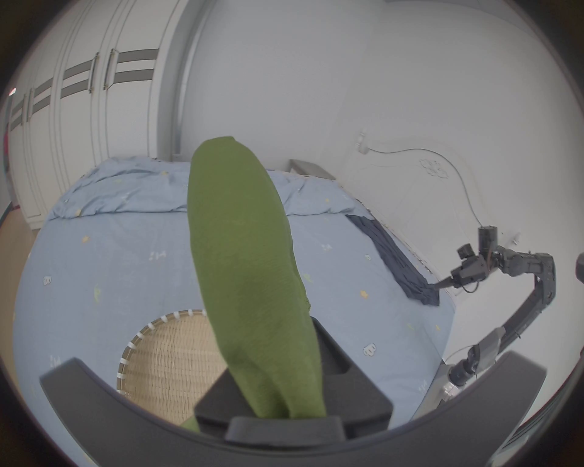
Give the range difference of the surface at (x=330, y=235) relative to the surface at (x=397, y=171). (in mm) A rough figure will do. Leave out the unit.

-271

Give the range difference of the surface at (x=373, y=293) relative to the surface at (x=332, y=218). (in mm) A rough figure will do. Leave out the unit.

-351

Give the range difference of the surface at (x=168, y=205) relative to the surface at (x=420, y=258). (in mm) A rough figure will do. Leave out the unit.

-418

